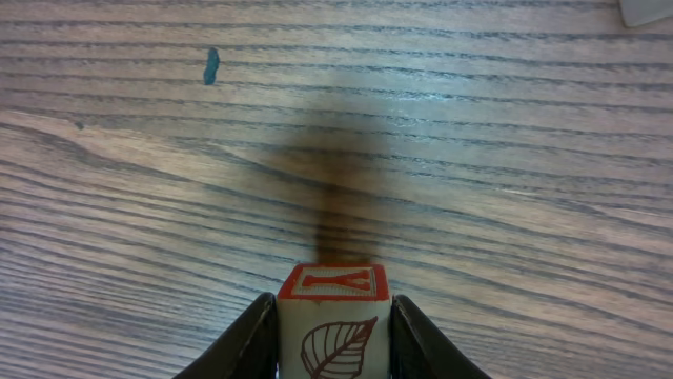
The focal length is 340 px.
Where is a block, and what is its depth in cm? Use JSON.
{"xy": [332, 295], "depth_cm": 9.0}
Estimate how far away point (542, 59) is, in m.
0.118
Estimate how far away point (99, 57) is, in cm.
12.7
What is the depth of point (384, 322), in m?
0.086
